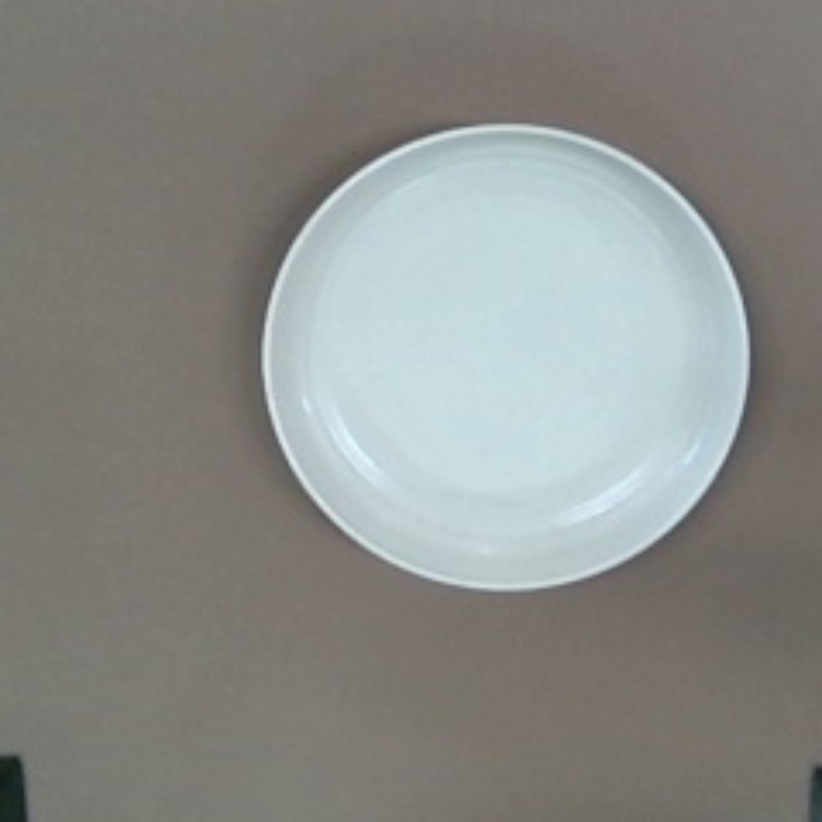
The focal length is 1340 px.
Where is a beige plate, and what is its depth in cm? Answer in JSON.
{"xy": [510, 352], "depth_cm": 56.3}
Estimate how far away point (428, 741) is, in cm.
61.2
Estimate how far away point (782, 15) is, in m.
0.533
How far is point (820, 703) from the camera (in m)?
0.606
